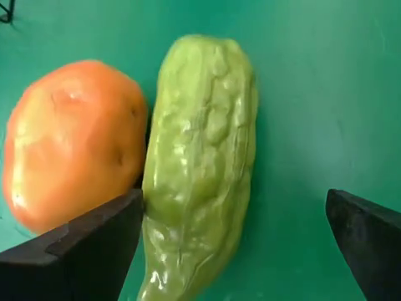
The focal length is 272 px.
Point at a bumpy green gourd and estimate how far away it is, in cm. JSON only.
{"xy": [197, 159], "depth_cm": 10.6}
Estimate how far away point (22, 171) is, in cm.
10.8
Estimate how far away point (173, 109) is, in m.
0.111
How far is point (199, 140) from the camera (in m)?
0.107
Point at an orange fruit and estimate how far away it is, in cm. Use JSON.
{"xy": [72, 154], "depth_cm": 11.0}
